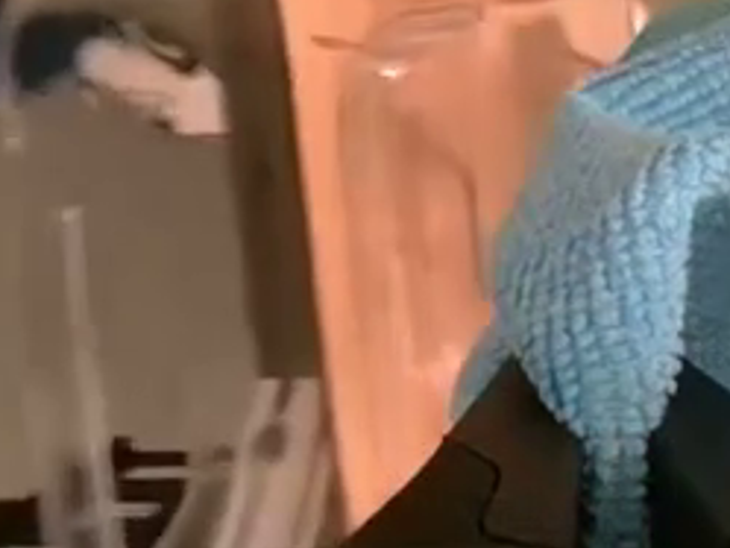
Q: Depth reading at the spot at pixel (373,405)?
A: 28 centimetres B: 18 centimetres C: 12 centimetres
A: A
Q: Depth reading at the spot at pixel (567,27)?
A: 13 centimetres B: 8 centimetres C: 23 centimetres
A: C
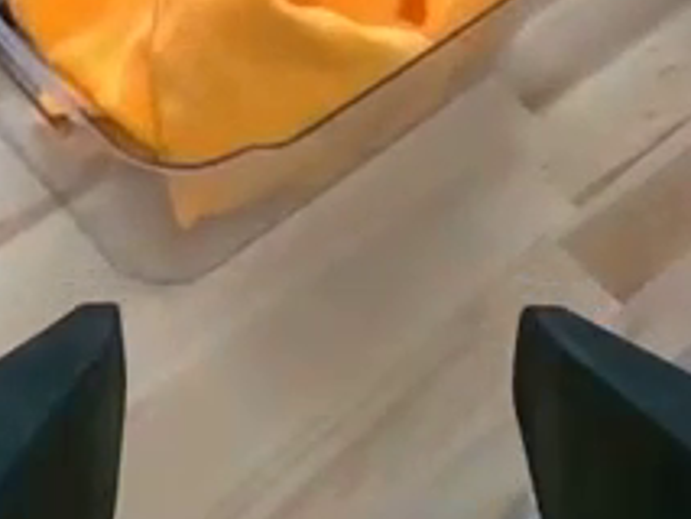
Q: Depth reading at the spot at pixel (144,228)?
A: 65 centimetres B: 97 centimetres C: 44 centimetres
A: C
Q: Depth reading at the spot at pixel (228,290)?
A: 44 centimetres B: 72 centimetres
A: A
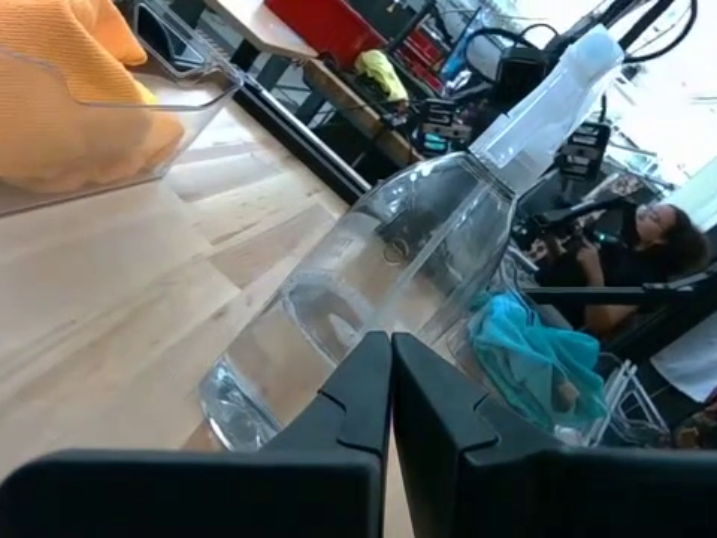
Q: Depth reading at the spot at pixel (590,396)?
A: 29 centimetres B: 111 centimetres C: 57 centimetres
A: C
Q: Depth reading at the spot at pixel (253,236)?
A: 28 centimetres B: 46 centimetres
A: B
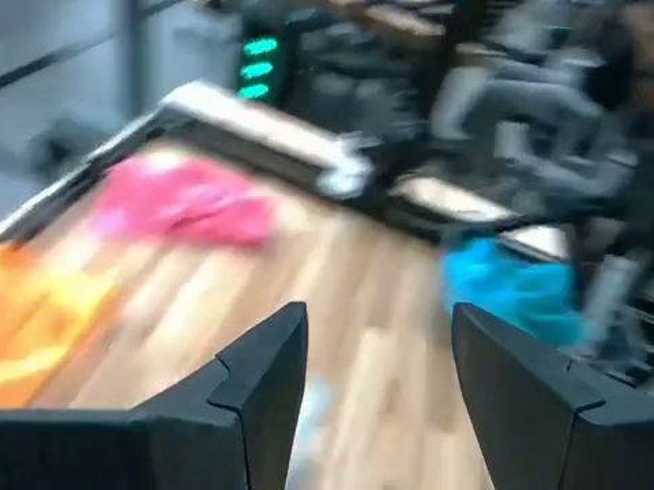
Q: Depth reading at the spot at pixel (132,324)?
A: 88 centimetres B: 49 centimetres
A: B
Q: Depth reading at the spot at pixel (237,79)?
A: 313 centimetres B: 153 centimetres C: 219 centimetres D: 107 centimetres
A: C
